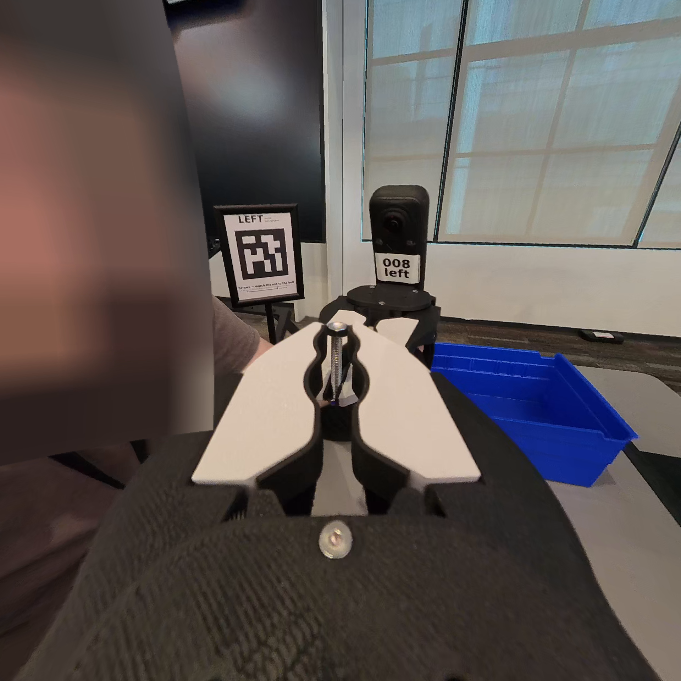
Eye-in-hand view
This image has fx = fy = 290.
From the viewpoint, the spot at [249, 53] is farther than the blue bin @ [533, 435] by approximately 0.85 m.
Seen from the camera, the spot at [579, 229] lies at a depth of 2.39 m.
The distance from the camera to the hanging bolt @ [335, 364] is 0.15 m.
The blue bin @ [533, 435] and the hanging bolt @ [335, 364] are 0.34 m apart.
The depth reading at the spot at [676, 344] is 2.43 m.
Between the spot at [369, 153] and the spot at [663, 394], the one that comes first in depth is the spot at [663, 394].
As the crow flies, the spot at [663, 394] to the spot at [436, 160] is 2.55 m.
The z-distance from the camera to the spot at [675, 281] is 2.29 m.
